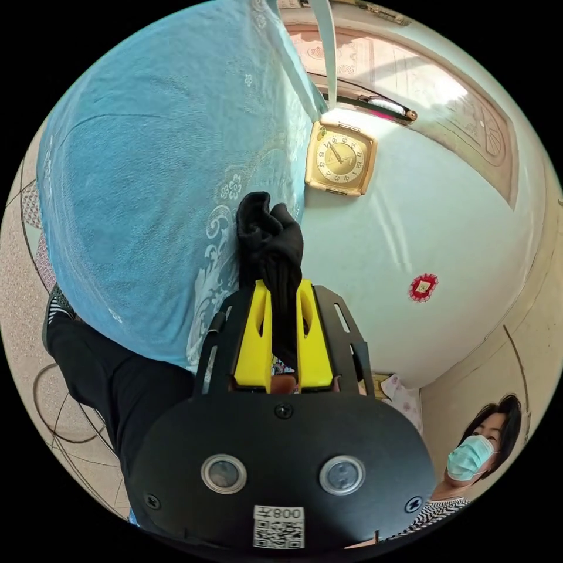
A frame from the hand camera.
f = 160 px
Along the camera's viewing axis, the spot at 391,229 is 113.6 centimeters out.
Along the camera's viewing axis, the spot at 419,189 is 87.4 centimeters out.
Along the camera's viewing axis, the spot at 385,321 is 169.1 centimeters out.
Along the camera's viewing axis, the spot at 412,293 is 141.3 centimeters out.
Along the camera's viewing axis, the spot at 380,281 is 142.7 centimeters out.
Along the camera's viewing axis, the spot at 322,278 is 154.2 centimeters out.
